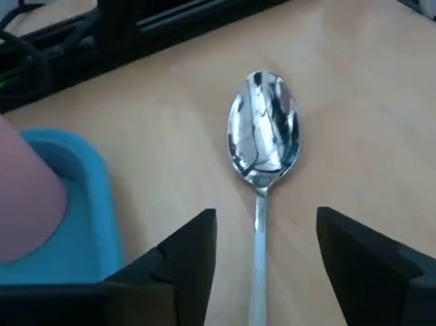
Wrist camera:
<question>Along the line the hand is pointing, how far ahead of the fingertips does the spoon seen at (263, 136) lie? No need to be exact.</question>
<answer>About 55 mm.</answer>
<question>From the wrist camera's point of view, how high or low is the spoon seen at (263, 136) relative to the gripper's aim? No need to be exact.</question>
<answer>Nudge it 17 mm up.</answer>
